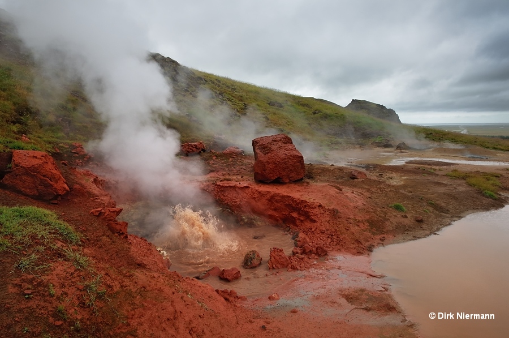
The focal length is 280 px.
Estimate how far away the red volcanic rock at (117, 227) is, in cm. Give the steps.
Opposite edges: (106, 225), (127, 225)
True size ≈ 39.9 cm
Apparent size = 127 - 106 = 21 px
Distance = focal length · true size / apparent size = 280 · 39.9 / 21 = 532.0 cm
